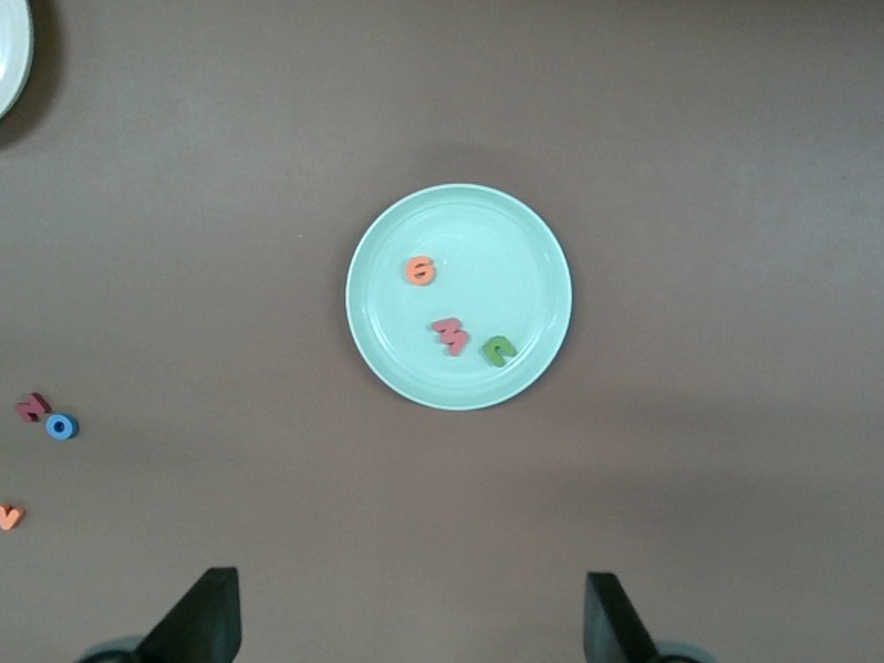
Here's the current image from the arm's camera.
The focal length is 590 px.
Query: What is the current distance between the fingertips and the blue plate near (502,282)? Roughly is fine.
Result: Roughly 40 centimeters
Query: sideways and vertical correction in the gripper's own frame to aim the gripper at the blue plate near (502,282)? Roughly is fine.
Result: 6 centimeters to the right, then 9 centimeters up
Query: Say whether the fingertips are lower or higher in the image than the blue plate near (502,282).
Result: Lower
